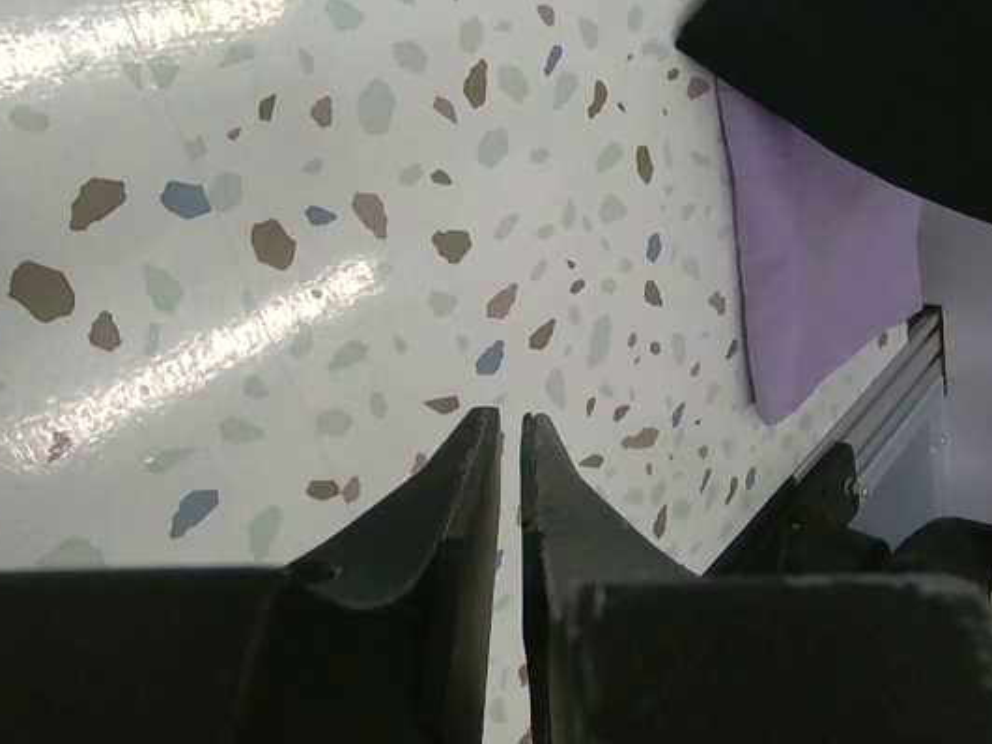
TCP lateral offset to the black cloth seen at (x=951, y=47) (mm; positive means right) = +243
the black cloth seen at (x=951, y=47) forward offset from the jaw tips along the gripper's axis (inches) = 12.0
